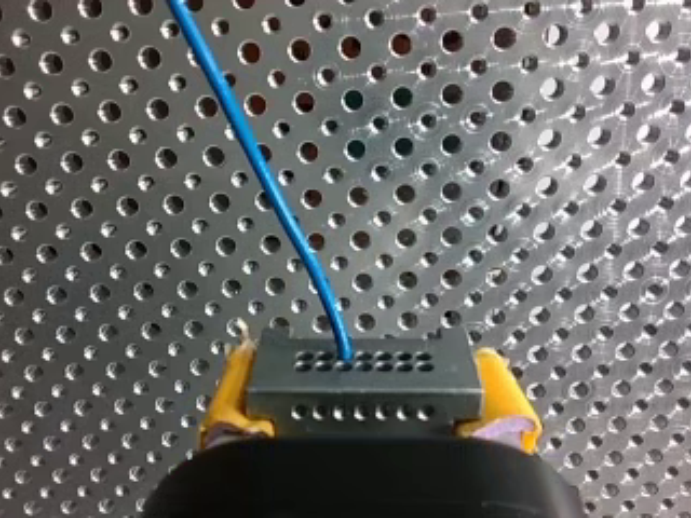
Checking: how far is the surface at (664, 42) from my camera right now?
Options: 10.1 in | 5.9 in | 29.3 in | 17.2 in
10.1 in
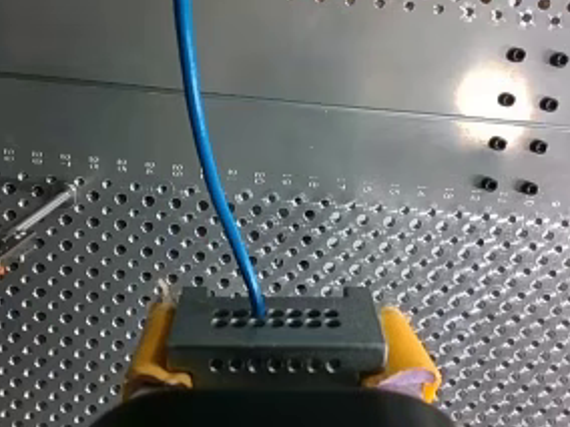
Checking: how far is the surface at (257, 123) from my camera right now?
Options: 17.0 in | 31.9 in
17.0 in
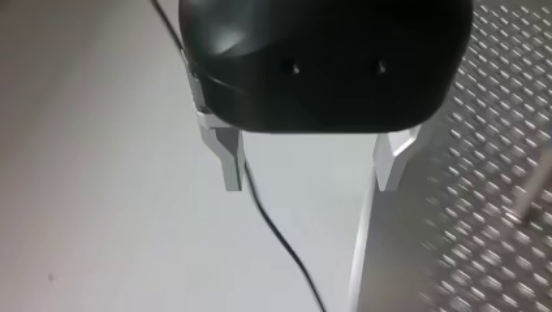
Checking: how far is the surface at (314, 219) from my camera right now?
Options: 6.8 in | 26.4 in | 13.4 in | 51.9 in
13.4 in
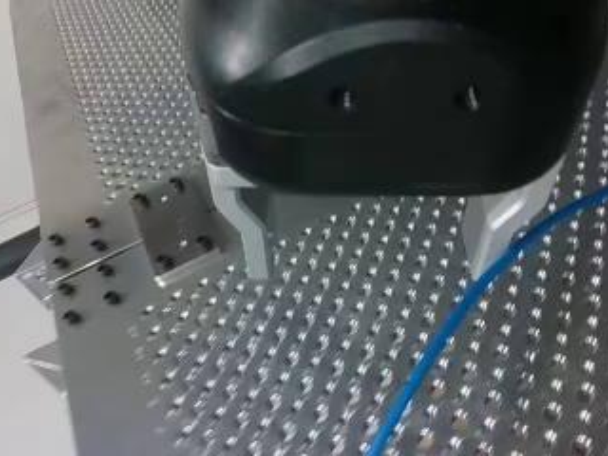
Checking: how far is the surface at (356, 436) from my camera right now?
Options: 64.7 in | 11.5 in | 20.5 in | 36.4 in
11.5 in
